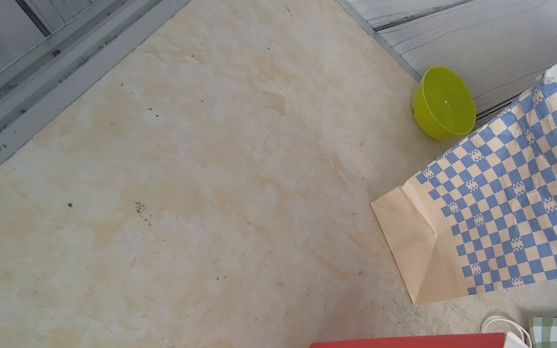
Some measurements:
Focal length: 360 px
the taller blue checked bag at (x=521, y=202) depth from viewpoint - 0.297 meters
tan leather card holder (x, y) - Not found
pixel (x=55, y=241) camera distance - 0.350 meters
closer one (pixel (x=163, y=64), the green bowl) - Pixel (x=163, y=64)
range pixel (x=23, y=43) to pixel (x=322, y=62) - 0.346 meters
